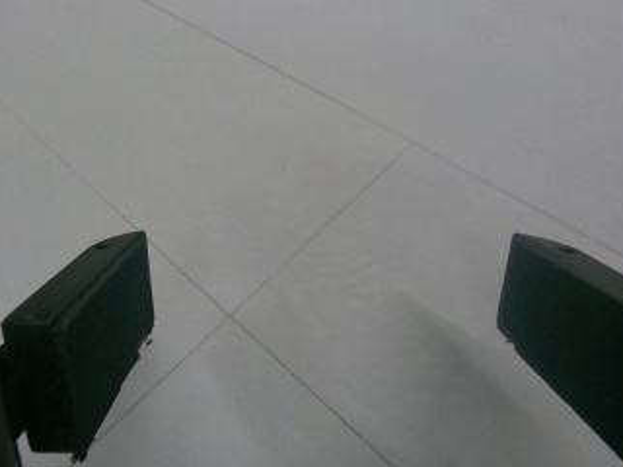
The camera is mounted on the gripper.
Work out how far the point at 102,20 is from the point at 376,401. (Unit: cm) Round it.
Around 22 centimetres
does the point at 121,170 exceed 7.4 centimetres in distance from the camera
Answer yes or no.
Yes
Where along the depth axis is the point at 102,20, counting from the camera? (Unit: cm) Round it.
Around 21 centimetres
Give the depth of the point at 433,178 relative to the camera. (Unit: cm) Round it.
Around 15 centimetres
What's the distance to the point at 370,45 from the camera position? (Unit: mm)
Around 196 millimetres
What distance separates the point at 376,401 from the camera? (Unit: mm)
Around 109 millimetres
